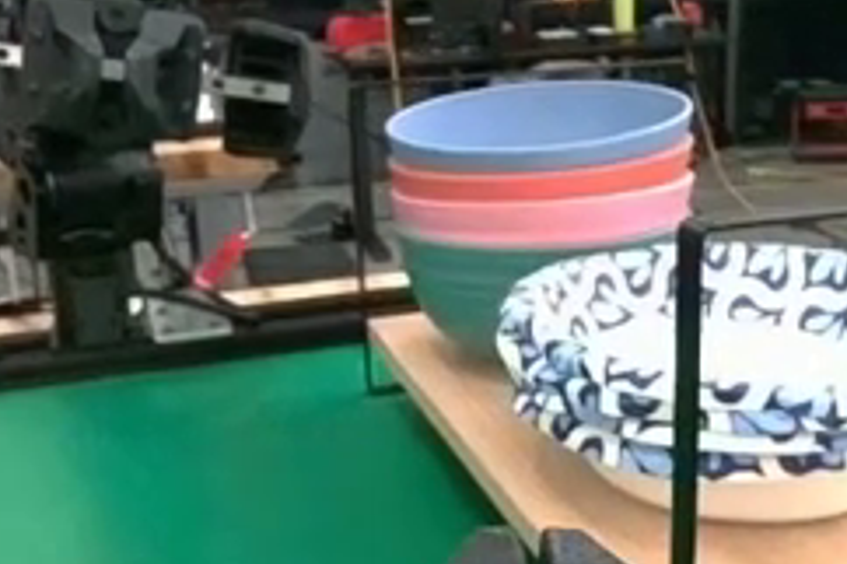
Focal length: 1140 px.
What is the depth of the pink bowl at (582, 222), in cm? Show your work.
Real span ≈ 13.3 cm
Edges: (397, 220), (688, 206)
Apparent span = √((688 - 397)² + (220 - 206)²) = 291 px
Depth = focal length × real span / apparent span = 1140 × 13.3 / 291 = 52.1 cm
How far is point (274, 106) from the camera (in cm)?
56.7
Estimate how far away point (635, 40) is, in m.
4.44
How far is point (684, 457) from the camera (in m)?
0.27
